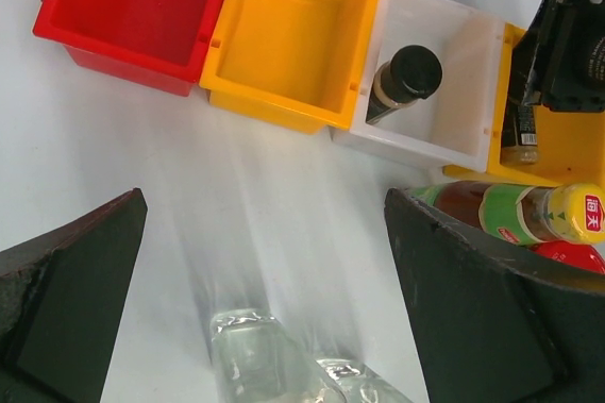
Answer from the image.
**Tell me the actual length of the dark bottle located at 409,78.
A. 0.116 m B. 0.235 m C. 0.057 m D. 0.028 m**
C. 0.057 m

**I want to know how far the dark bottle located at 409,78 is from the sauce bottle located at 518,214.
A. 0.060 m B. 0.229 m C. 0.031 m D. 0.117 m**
D. 0.117 m

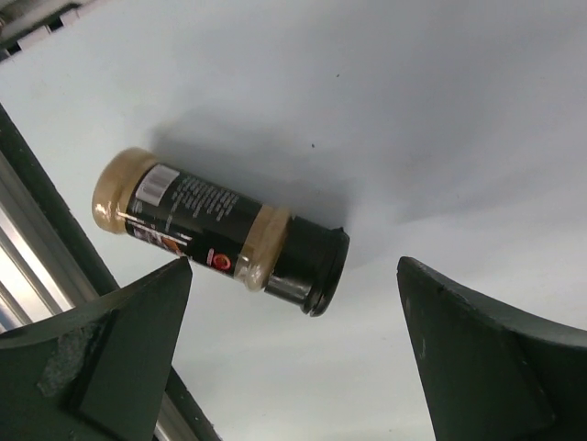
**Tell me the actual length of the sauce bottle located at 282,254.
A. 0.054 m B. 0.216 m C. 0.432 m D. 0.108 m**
D. 0.108 m

